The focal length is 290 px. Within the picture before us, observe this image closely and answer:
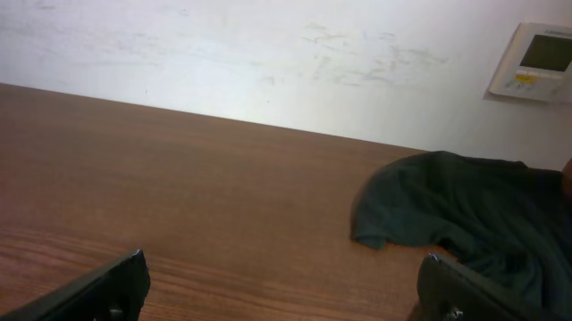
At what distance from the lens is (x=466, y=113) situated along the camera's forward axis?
1.916 feet

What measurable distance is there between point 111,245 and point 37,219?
0.098 m

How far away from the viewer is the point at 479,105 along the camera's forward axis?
0.573 m

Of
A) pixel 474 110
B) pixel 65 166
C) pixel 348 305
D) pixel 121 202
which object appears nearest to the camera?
pixel 348 305

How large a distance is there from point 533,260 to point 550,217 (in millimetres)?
175

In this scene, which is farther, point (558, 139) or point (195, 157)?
point (558, 139)

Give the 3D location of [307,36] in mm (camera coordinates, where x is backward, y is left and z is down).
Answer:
(-541, -44, -231)

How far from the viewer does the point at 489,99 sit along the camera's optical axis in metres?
0.566

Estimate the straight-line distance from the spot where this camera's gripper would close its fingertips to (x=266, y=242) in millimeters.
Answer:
249

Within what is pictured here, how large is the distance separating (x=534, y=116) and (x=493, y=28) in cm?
20.7

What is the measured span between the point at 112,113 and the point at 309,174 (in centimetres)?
42.5

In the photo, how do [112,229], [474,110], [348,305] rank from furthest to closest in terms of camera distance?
[474,110], [112,229], [348,305]

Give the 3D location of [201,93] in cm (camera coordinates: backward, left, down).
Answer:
(-61.5, 17.4, -14.1)

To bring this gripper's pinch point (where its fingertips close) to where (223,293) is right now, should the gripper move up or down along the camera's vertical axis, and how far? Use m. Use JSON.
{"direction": "down", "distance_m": 0.092}

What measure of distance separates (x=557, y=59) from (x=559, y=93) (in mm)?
69

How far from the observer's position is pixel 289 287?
0.286 m

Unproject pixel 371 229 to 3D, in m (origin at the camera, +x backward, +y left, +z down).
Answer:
(-0.365, -0.111, 0.089)

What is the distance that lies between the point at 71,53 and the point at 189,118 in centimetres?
27.9

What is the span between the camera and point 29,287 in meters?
0.254

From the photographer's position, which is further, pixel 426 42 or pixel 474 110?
pixel 474 110

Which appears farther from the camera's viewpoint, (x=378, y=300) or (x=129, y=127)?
(x=129, y=127)

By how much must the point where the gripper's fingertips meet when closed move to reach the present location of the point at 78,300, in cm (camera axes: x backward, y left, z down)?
(3.1, 4.5, -0.4)

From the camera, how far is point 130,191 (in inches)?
15.18

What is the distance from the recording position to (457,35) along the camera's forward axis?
0.515m

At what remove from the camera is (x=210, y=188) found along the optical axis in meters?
0.411

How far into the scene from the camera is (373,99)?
1.927 feet

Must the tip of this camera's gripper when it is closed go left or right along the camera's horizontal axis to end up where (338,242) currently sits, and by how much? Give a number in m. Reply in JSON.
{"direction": "right", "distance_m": 0.066}
